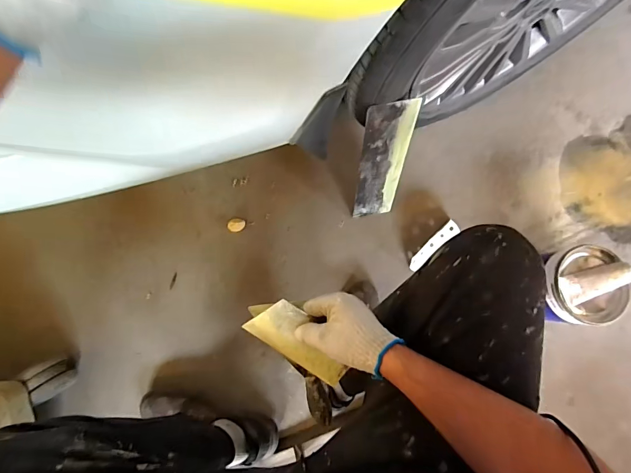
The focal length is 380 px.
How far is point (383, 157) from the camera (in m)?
0.71
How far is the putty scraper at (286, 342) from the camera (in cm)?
49.6
